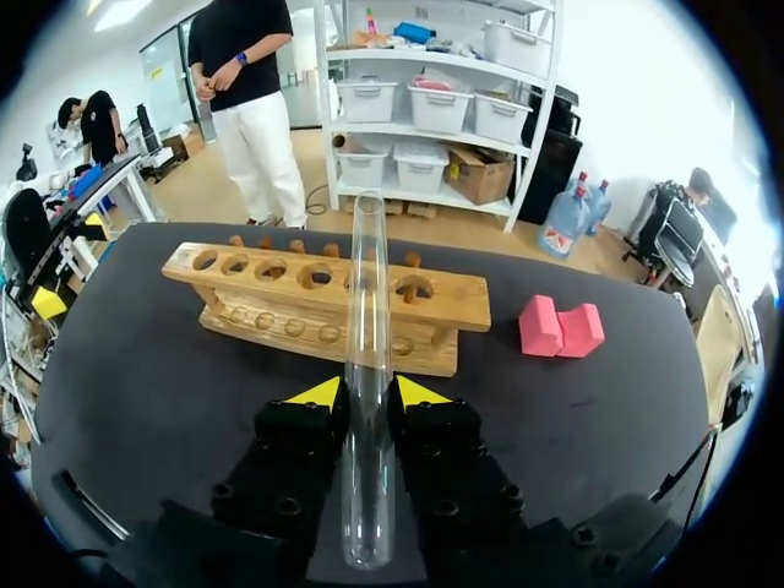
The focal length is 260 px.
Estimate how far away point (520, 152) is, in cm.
107.9
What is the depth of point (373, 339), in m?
0.113
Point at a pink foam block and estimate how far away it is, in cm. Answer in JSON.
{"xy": [581, 324], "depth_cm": 18.8}
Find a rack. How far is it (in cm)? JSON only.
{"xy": [480, 74], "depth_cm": 112.0}
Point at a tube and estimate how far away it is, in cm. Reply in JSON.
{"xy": [369, 450], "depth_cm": 9.2}
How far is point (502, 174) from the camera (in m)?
1.277
